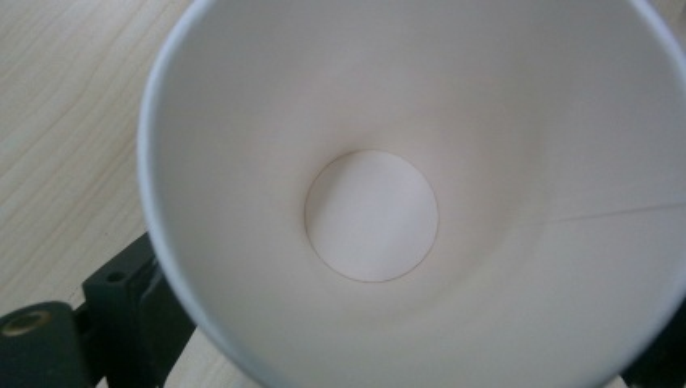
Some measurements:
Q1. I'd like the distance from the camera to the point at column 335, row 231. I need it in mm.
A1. 152 mm

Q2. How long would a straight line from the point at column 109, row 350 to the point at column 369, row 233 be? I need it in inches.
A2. 4 in

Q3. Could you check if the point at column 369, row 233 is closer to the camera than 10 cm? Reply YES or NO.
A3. NO

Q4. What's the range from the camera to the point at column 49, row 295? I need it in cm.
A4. 16 cm

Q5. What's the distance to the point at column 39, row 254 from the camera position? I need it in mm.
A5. 160 mm

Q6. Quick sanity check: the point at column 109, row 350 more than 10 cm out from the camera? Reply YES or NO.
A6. NO

